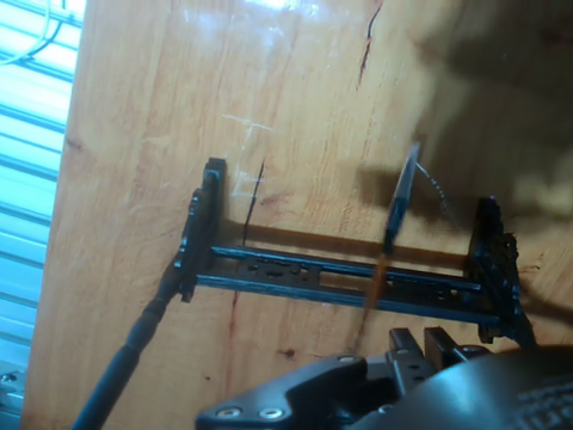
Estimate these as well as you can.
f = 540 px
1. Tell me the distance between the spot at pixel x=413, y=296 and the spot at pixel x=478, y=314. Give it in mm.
47 mm.
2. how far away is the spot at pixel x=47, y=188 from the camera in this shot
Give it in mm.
501 mm.
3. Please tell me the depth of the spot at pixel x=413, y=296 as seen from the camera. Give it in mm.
388 mm.
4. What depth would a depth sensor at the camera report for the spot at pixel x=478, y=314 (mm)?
376 mm.
